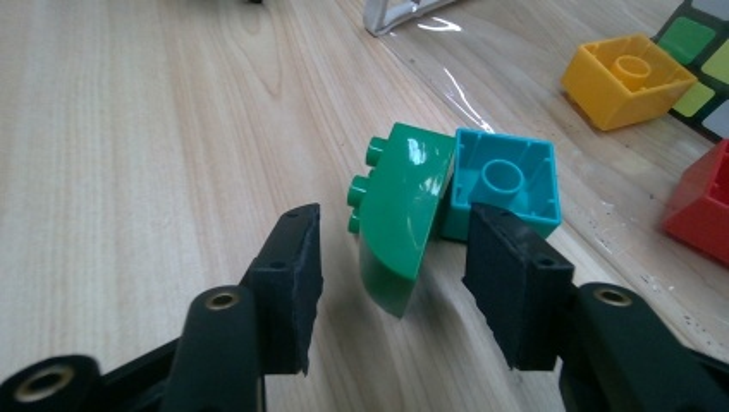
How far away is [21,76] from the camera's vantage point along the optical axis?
0.552 feet

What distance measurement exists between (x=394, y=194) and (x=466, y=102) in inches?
3.31

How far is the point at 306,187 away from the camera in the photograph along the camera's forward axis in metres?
0.14

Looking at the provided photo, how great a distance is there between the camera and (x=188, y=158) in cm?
14.5

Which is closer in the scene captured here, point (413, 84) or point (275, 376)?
point (275, 376)

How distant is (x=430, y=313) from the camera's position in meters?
0.12

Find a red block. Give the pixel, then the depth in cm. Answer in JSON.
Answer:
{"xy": [700, 201], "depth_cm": 11.2}

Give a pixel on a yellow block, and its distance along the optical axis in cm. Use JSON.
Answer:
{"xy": [628, 81], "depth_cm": 14.3}

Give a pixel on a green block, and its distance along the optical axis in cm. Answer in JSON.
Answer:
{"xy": [399, 213], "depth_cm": 9.8}

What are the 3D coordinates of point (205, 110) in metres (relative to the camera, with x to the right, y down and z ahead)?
(-0.068, -0.041, 0.159)

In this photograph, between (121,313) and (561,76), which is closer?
(121,313)

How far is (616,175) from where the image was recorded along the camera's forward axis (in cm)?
14.4

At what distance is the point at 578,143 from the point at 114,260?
17.8 centimetres

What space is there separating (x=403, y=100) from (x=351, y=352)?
0.351ft

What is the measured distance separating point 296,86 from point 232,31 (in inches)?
2.12

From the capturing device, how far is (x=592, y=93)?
150 millimetres

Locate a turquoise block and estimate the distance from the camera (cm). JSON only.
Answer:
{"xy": [506, 177], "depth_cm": 11.9}

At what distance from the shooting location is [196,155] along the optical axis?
146 mm

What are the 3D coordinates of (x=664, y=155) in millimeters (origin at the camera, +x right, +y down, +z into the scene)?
(121, -20, 150)

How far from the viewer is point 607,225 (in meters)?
0.13

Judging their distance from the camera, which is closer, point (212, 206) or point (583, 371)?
point (583, 371)
